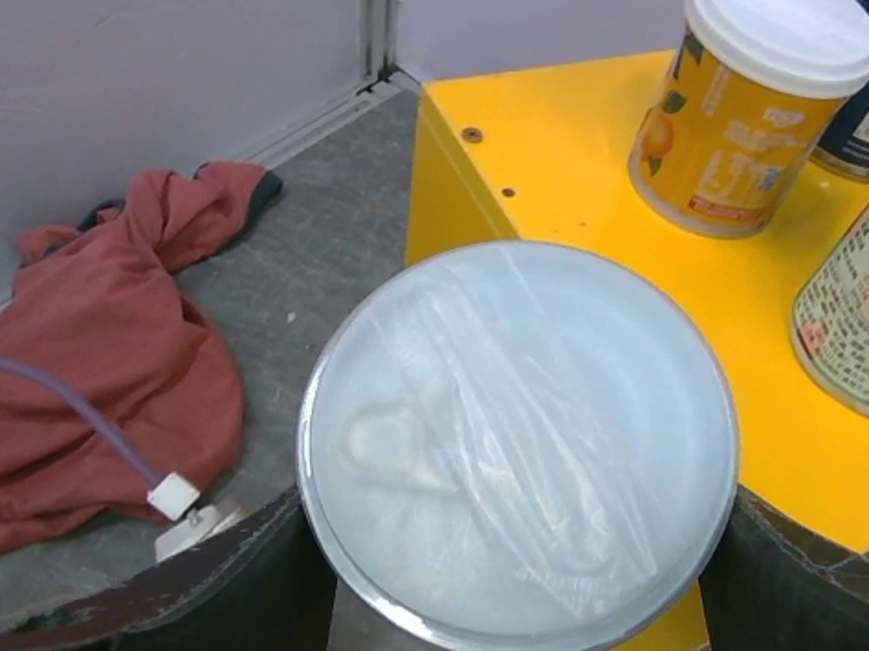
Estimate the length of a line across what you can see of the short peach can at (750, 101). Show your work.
Actual span: about 5.6 cm
Opposite edges: (679, 51), (813, 145)
Span in pixels = sqrt((813 - 679)^2 + (145 - 51)^2) = 164 px
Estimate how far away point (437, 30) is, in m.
0.799
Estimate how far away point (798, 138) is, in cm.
24.1
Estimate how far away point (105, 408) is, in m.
0.527
